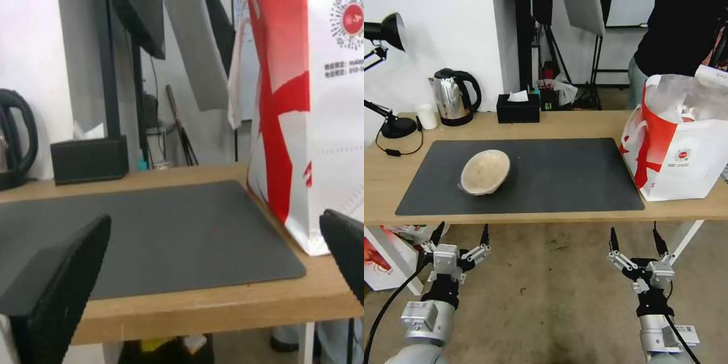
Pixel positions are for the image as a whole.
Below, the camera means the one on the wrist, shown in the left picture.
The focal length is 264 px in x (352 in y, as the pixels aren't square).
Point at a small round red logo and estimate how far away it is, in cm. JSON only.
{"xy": [353, 18], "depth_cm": 27.2}
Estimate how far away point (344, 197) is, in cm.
31.4
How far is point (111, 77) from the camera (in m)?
1.023
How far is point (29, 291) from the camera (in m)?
0.072
